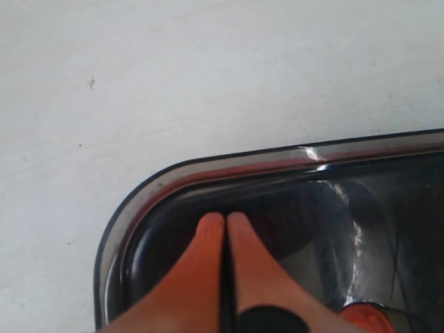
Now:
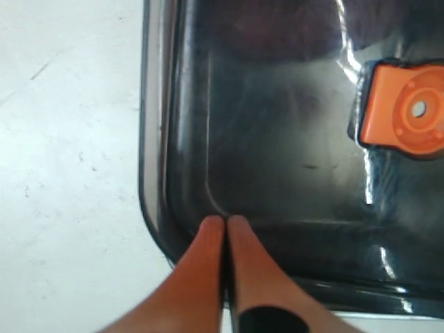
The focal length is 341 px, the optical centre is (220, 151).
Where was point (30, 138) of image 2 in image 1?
out of view
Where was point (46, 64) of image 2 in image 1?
out of view
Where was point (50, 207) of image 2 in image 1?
out of view
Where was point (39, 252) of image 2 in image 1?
out of view
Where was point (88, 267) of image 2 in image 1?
out of view
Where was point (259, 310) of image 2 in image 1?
on the gripper
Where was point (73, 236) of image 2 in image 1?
out of view
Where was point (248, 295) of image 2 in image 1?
on the gripper
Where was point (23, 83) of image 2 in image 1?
out of view
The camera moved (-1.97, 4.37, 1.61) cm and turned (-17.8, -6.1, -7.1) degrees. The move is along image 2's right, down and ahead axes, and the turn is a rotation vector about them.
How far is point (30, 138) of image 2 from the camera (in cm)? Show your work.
Match in image 1: out of view, so can't triangulate
Depth: about 17.5 cm
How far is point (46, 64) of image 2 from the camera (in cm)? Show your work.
Match in image 1: out of view, so can't triangulate
Depth: about 16.8 cm
